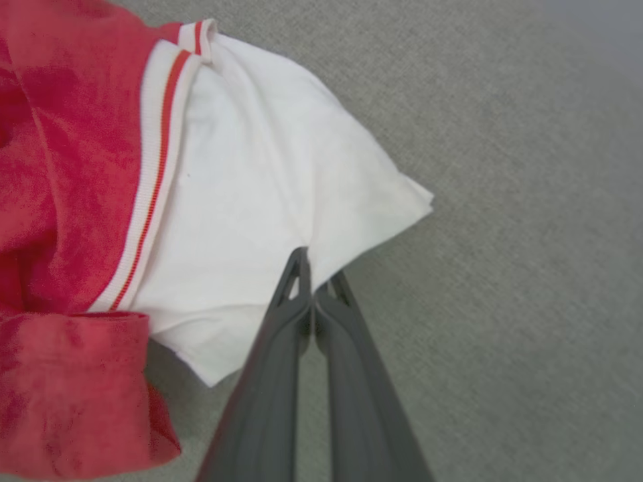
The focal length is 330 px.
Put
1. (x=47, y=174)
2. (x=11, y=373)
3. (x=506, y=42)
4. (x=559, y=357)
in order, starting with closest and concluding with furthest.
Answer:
(x=11, y=373), (x=47, y=174), (x=559, y=357), (x=506, y=42)

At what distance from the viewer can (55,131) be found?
0.12 metres

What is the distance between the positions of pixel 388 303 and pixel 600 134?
0.14m

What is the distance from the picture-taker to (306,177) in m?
0.12

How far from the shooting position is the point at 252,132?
0.424ft

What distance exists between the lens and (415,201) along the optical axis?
125 millimetres

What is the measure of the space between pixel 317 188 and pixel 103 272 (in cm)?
9.1

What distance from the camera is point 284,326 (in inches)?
2.91

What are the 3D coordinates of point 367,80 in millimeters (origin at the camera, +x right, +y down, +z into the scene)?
(23, -78, 158)

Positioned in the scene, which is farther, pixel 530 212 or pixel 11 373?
pixel 530 212

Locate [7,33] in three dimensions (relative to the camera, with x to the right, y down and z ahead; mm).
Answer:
(-120, -80, 112)

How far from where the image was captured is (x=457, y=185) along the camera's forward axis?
0.16 meters

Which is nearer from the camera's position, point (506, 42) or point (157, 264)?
point (157, 264)

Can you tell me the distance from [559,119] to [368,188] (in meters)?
0.12

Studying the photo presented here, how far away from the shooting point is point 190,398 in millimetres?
138

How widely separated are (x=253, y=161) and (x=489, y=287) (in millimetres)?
119

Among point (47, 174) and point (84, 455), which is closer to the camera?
point (84, 455)

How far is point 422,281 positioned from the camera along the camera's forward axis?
0.15 metres

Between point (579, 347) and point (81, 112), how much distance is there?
0.24m

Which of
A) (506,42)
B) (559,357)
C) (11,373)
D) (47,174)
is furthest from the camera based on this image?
(506,42)

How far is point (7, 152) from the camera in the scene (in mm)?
127

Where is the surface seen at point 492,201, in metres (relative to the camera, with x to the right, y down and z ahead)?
(0.081, -0.019, 0.157)

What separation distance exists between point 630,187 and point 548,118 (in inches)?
2.18
